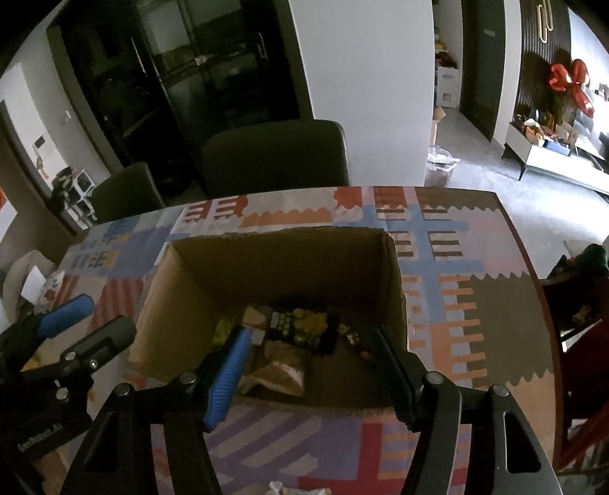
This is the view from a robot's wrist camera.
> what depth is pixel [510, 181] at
It's 142.1 cm away.
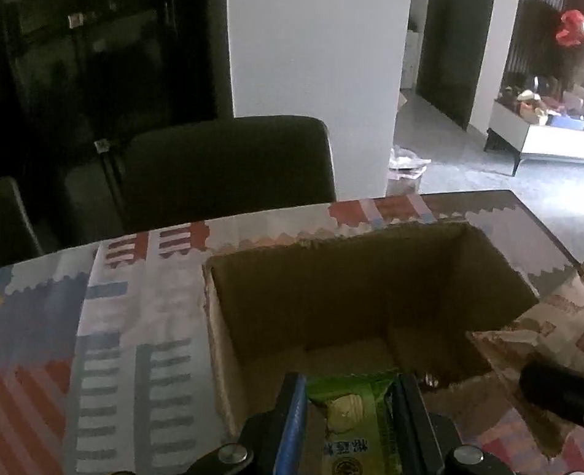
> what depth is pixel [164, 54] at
It's 114.6 cm away.
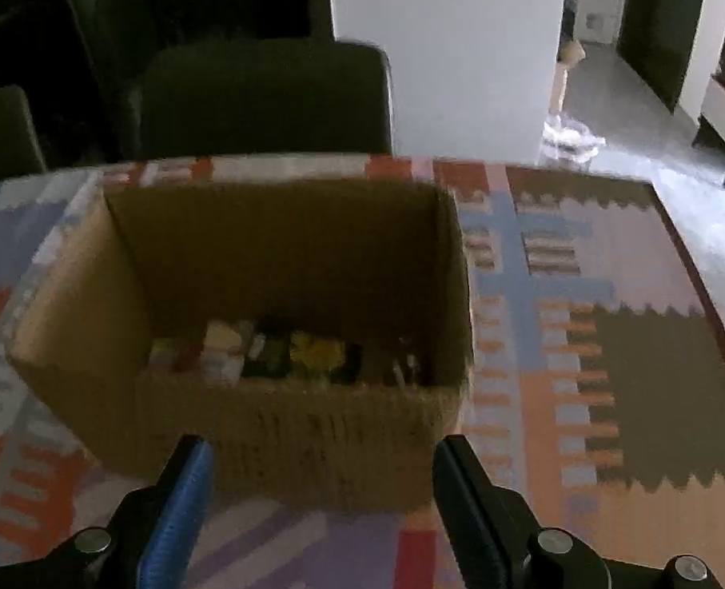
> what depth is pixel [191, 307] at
It's 37.5 cm away.
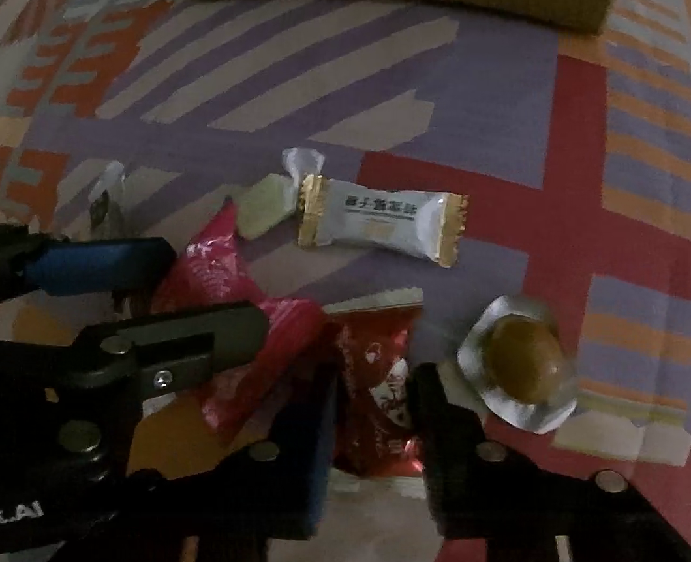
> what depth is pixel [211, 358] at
It's 9.0 cm away.
